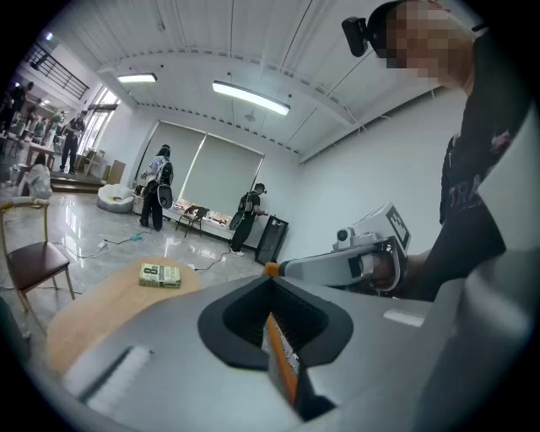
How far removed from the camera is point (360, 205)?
1.409 meters

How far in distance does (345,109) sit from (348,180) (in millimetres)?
1109

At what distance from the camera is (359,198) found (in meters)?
1.456

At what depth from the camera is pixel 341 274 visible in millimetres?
111

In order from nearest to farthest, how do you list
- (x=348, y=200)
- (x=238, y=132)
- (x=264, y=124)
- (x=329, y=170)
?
1. (x=348, y=200)
2. (x=329, y=170)
3. (x=264, y=124)
4. (x=238, y=132)

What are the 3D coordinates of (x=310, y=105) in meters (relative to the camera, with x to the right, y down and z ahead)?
(0.659, -1.756, 1.633)

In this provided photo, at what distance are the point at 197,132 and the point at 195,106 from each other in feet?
2.396

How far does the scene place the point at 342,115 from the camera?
142.7 cm

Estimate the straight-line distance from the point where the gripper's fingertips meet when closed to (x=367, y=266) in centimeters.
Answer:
10.3

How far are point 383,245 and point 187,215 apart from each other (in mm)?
3445

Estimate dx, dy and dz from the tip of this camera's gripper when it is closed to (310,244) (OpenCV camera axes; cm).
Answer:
(68.5, 47.6, 200.6)

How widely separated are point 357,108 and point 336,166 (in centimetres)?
101.1

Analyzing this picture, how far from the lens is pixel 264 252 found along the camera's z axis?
270.1 centimetres

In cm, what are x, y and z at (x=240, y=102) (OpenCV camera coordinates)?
(-60.0, -223.7, 204.3)

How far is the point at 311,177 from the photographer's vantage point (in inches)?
108.31

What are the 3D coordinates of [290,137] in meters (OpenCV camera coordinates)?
(0.493, -1.834, 2.758)

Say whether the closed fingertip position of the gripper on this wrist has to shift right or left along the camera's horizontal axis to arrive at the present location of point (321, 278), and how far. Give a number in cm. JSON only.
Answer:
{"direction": "right", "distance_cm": 4.1}

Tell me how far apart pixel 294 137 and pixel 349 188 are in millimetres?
1909

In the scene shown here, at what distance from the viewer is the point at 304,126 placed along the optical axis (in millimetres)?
2237

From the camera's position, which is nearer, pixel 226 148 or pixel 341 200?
pixel 341 200

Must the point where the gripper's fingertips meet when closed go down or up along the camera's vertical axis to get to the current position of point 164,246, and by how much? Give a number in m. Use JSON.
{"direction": "down", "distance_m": 0.489}

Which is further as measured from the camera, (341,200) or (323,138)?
(323,138)

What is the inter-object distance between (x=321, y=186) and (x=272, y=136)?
1887 mm

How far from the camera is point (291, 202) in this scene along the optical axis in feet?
10.880

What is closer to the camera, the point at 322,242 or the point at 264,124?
the point at 322,242

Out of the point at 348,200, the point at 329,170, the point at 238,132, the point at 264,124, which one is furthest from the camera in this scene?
the point at 238,132

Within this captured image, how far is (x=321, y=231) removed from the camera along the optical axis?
1.964m
